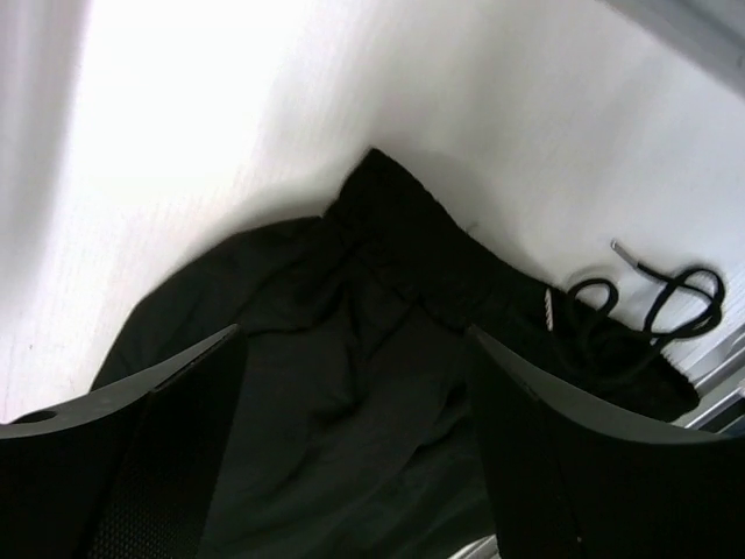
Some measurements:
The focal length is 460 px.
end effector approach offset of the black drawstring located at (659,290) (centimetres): 7.5
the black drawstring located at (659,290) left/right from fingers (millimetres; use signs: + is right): 164
